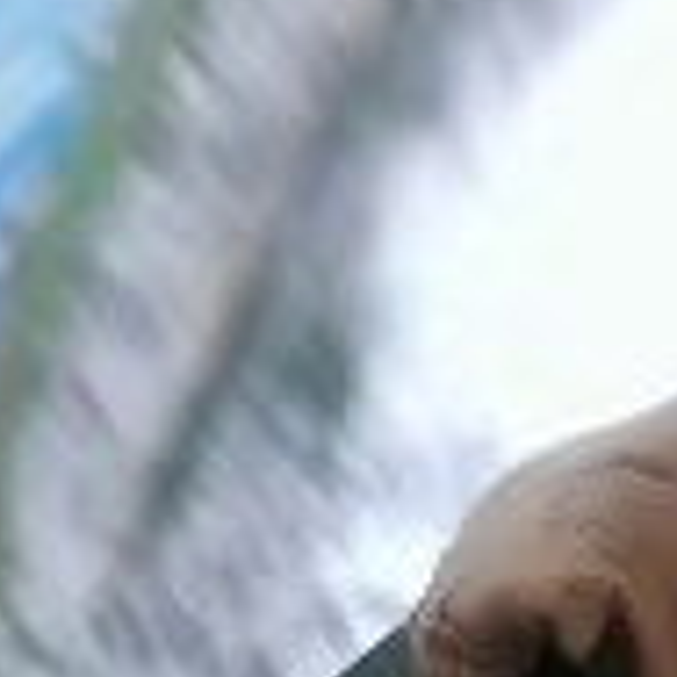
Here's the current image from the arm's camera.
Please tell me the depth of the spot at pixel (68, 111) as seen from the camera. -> 80.5 cm.
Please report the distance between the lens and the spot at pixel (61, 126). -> 80.4 cm.
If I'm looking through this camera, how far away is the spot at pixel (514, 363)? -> 61.3 cm.
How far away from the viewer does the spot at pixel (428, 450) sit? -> 62.3 cm.
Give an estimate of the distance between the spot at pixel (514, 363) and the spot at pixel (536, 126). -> 9.4 cm.
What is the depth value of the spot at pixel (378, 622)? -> 61.7 cm.
